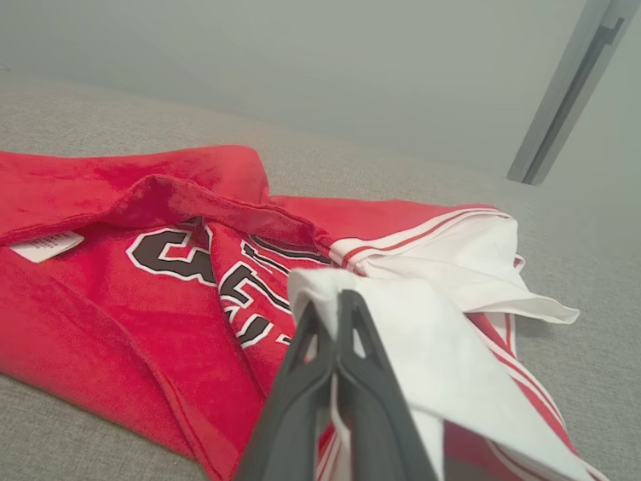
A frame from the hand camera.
(1) What depth does the camera see the surface at (155, 458) at? Answer in a sentence.
Solution: The picture puts the surface at (155, 458) at a depth of 16.3 cm.
(2) What depth does the camera see the surface at (586, 360) at? Answer in a sentence.
Solution: The picture puts the surface at (586, 360) at a depth of 23.9 cm.
(3) What depth does the camera see the surface at (288, 232) at? Answer in a sentence.
Solution: The picture puts the surface at (288, 232) at a depth of 25.1 cm.
(4) What depth does the camera see the surface at (521, 275) at? Answer in a sentence.
Solution: The picture puts the surface at (521, 275) at a depth of 29.1 cm.
(5) What depth does the camera see the surface at (52, 84) at? Answer in a sentence.
Solution: The picture puts the surface at (52, 84) at a depth of 43.8 cm.
(6) What depth does the camera see the surface at (400, 300) at? Answer in a sentence.
Solution: The picture puts the surface at (400, 300) at a depth of 11.0 cm.
